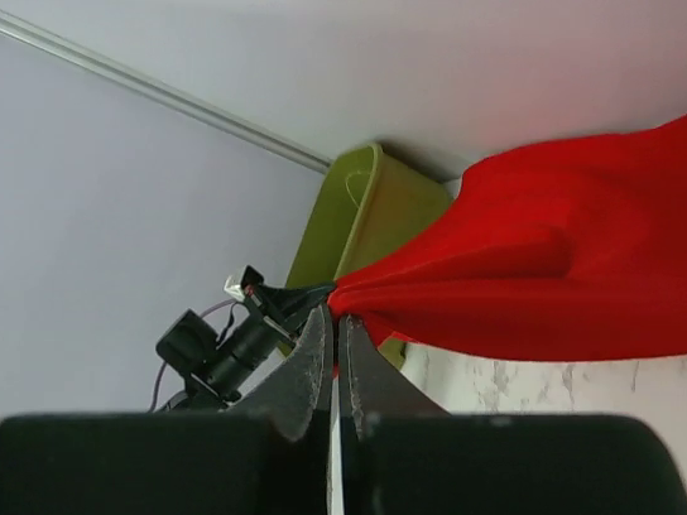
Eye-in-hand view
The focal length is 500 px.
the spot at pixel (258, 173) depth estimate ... 95.9 cm
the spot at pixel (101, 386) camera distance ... 86.5 cm
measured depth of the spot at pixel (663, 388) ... 40.9 cm
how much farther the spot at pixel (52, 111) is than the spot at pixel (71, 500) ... 79.9 cm
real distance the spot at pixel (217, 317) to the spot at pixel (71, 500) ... 93.8 cm
